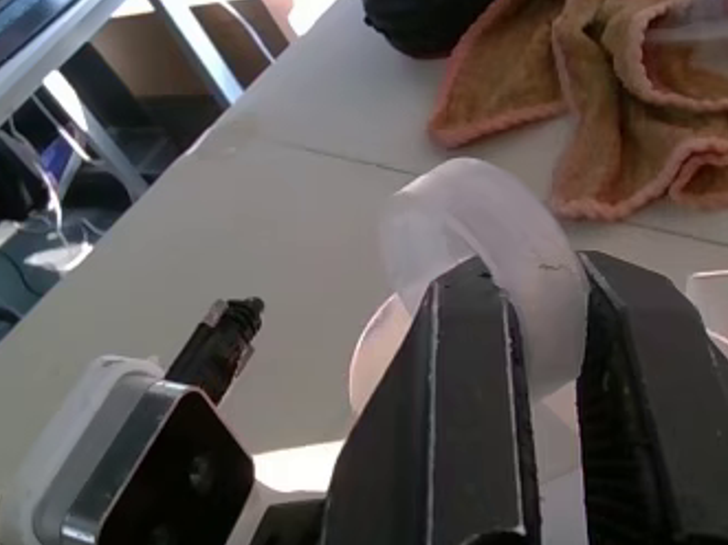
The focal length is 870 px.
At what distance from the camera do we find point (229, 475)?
7.91 inches

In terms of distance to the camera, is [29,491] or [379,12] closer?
[29,491]

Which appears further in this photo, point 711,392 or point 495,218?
point 495,218

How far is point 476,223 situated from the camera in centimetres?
9.7

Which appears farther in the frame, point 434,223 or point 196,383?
point 196,383

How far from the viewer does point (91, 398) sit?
18.8cm

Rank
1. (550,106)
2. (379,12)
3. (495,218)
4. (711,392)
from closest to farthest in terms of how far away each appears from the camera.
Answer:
(711,392) < (495,218) < (550,106) < (379,12)

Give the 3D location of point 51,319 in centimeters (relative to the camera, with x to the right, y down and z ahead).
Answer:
(-23.4, 3.5, 66.0)

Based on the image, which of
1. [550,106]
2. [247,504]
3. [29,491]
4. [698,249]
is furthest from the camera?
[550,106]

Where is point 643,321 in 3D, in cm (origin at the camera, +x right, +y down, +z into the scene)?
(2.6, 0.4, 7.8)

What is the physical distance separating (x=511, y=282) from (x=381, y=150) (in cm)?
50.8

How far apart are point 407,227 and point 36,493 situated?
0.349 ft

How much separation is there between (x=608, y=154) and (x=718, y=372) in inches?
15.78

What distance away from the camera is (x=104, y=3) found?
4.409ft

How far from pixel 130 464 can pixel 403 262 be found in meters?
0.09

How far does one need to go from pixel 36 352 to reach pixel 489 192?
1.962ft

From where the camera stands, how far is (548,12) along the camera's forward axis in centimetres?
58.8

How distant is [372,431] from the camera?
2.73 inches

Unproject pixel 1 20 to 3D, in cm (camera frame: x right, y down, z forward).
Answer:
(-58.8, -41.0, 140.4)

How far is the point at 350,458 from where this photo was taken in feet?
0.23

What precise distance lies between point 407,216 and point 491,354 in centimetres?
4.4

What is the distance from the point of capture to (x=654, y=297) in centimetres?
8.3

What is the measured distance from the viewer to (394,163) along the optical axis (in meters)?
0.57
